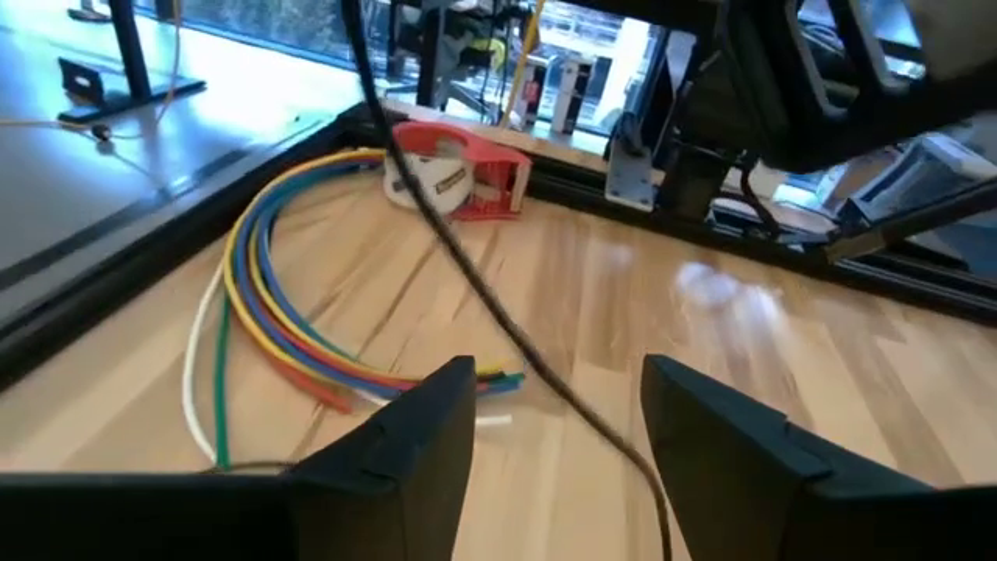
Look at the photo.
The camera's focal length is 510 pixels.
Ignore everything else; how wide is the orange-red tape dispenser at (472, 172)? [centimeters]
11.2 centimeters
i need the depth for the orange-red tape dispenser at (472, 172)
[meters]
0.448 meters
